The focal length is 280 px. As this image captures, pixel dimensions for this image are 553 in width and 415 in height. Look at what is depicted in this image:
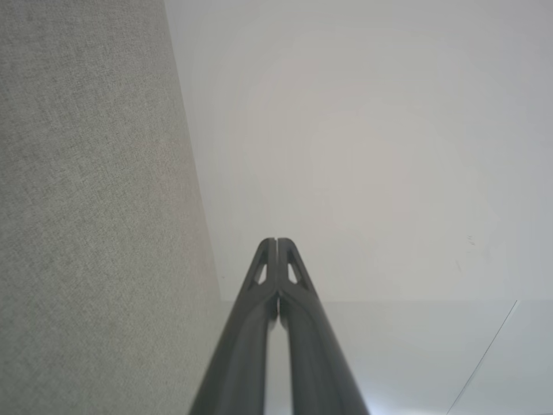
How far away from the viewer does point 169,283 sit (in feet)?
1.019

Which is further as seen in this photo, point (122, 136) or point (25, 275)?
point (122, 136)

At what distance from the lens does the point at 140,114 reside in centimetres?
25.1

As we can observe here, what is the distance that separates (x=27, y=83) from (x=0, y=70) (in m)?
0.015

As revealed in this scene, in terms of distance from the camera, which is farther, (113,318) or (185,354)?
(185,354)

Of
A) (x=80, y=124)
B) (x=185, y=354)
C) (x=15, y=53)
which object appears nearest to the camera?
(x=15, y=53)

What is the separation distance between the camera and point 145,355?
263mm

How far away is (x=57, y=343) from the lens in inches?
6.51

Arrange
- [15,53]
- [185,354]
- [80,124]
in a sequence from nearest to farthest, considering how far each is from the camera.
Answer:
[15,53]
[80,124]
[185,354]

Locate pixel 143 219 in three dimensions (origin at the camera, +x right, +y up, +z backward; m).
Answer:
(-0.119, -0.010, -0.255)

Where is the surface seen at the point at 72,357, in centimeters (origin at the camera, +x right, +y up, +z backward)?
(-12.8, -9.4, -17.8)

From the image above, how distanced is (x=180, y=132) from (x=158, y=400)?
0.301m

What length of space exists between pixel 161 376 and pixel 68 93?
274mm

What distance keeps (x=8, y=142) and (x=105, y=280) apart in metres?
0.110

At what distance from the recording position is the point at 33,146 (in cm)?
14.6

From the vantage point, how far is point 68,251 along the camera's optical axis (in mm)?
171

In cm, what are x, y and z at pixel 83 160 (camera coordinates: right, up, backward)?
(-12.5, 3.1, -18.1)

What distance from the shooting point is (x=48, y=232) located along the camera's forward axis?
15.6 cm

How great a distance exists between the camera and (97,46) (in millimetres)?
194

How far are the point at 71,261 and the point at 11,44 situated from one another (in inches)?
4.75

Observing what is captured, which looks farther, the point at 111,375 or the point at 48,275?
the point at 111,375

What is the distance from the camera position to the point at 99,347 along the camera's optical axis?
20.1 centimetres

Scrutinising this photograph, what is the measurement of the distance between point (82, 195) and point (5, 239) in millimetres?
53
